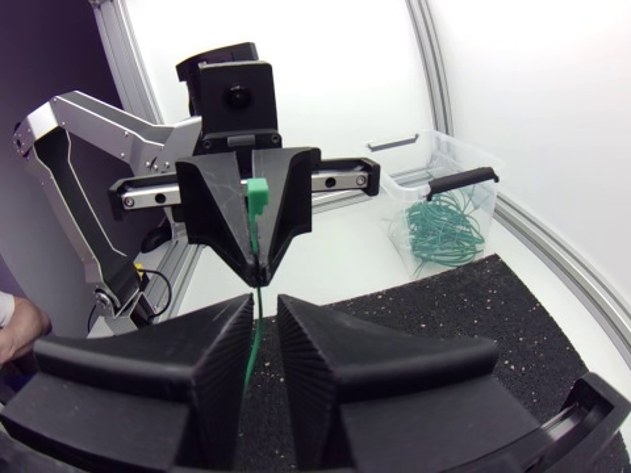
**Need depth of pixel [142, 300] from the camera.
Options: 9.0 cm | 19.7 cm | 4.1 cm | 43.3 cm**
43.3 cm

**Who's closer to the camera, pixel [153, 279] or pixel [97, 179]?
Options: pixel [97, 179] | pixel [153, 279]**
pixel [153, 279]

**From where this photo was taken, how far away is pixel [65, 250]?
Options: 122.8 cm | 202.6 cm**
122.8 cm

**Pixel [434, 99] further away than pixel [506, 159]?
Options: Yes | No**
Yes

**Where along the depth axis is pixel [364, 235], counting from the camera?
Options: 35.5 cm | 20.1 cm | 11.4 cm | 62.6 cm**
62.6 cm

